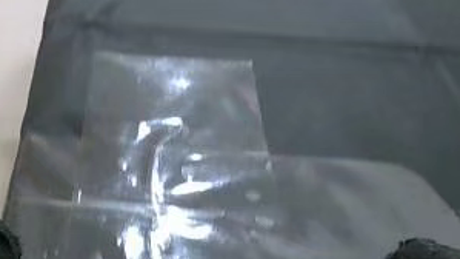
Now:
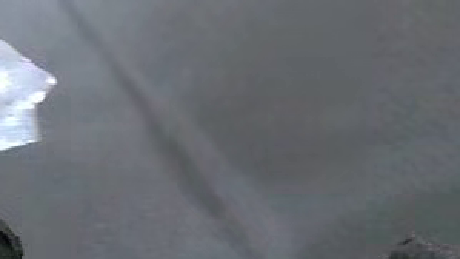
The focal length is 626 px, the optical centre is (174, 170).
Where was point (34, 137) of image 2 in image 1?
out of view
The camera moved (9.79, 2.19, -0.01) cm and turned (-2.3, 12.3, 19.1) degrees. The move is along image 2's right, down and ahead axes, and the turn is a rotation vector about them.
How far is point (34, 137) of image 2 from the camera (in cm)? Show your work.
In image 1: out of view, so can't triangulate
Depth ~ 19.6 cm
